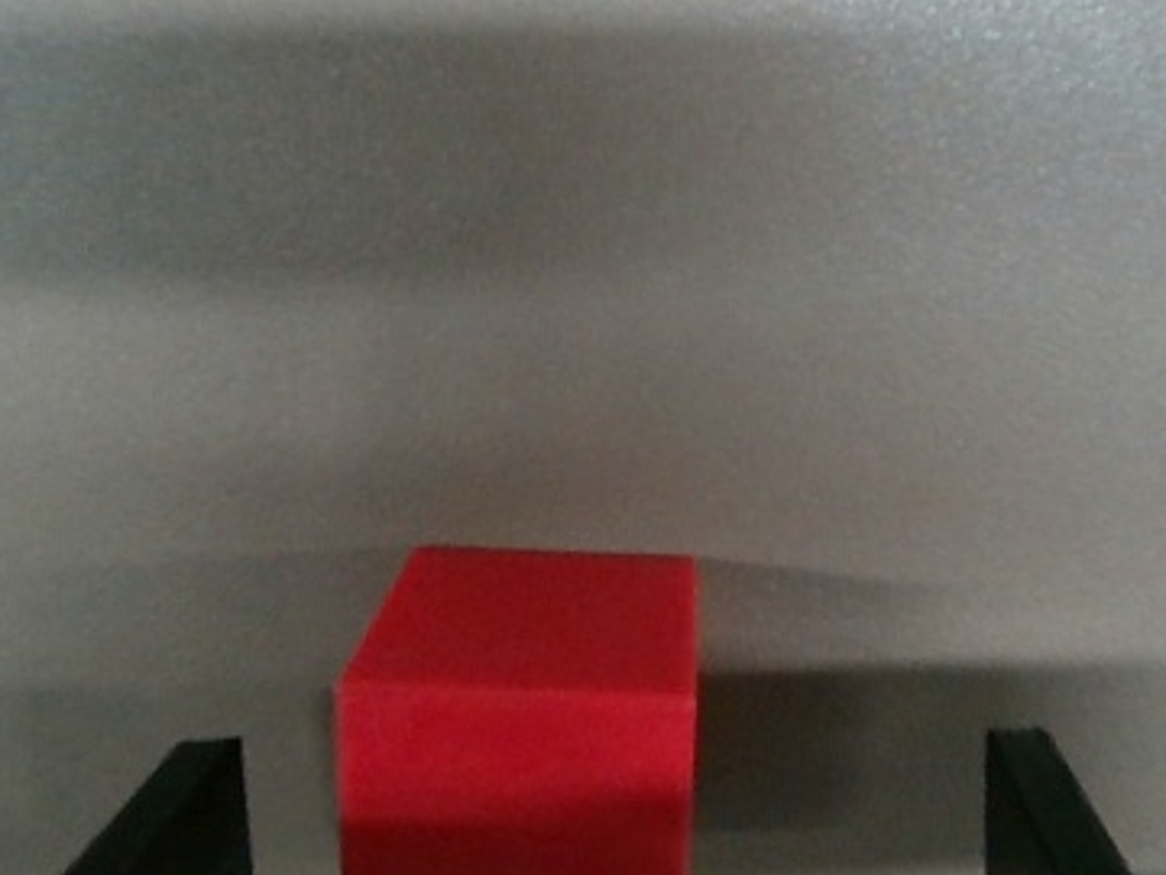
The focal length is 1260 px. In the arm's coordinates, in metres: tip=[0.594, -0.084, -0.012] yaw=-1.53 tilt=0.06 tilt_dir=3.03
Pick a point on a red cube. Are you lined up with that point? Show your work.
Red cube: at (523, 769)
Going straight down, the gripper lands at: (618, 756)
Offset right in the picture ~ -0.006 m
Offset up in the picture ~ 0.022 m
Picture right, in the arm's axes = (cos(yaw), sin(yaw)) = (cos(-1.53), sin(-1.53)) = (0.041, -0.999)
Picture up, in the arm's axes = (-sin(yaw), cos(yaw)) = (0.999, 0.041)
Move = offset right * picture right + offset up * picture up = -0.006 * (0.041, -0.999) + 0.022 * (0.999, 0.041) = (0.022, 0.007) m
Goal = tip + move = (0.594, -0.084) + (0.022, 0.007) = (0.616, -0.077) m
Length of the move = sqrt(0.022**2 + 0.007**2) = 0.023 m
Lined up (within 0.02 m)? 0.023 >= 0.02, so no
